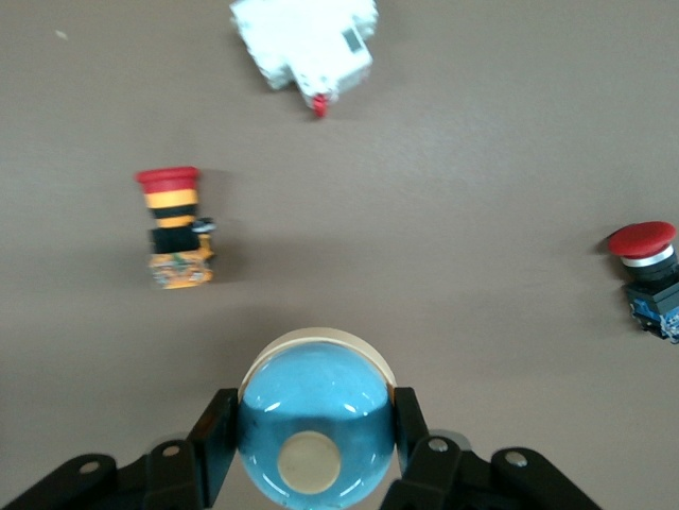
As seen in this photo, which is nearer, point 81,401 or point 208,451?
point 208,451

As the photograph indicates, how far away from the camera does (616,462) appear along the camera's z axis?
1.036 ft

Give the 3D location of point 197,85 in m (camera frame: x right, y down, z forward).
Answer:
(-0.097, -0.116, 0.276)

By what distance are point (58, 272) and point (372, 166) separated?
9.25 inches

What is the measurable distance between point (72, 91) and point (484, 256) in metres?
0.305

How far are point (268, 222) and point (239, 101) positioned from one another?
8.4cm

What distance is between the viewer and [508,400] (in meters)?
0.308

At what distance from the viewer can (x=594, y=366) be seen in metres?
0.305

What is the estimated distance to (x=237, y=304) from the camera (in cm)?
29.5

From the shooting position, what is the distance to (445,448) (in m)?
0.111

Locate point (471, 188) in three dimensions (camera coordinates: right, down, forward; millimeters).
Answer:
(91, -48, 288)

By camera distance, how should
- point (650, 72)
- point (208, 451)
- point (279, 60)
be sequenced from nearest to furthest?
point (208, 451), point (279, 60), point (650, 72)

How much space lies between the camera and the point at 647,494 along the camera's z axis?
12.58 inches

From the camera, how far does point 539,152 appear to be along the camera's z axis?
0.285 meters

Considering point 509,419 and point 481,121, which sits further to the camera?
point 509,419

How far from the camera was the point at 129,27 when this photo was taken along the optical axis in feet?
0.886

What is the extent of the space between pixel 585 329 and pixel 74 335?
14.74 inches

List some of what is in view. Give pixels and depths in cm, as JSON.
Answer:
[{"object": "bell", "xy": [313, 419], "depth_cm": 12.9}]
